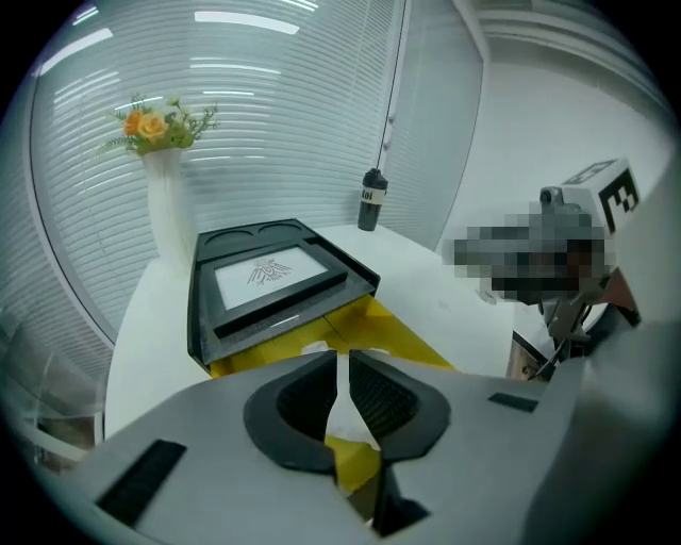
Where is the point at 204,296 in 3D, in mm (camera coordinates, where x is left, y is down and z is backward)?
(134, 25, -129)

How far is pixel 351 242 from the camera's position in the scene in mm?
481

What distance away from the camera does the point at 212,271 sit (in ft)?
0.52

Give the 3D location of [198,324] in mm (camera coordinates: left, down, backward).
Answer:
(128, 48, -112)

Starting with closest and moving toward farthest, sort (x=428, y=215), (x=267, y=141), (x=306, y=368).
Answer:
(x=306, y=368) → (x=267, y=141) → (x=428, y=215)

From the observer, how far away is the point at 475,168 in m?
0.97

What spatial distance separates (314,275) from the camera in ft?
0.62

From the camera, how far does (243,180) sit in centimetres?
34.1

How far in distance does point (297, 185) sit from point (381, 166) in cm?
34.6

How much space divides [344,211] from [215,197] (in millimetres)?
425

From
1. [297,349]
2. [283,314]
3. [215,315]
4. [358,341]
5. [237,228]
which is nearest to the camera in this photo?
[215,315]

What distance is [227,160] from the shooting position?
0.956 ft

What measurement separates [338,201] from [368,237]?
175 millimetres

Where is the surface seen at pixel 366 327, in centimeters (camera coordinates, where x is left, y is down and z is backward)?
(-3.4, 7.6, -20.8)

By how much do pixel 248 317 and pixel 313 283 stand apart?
0.07m

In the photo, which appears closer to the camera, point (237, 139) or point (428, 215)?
point (237, 139)

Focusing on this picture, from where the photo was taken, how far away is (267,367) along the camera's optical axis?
73mm

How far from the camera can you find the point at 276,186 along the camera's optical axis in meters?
0.40

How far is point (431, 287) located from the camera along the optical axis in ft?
1.11

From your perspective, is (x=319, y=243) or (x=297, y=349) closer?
(x=297, y=349)

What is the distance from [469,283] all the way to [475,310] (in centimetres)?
12.1

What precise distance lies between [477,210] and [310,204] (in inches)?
56.37
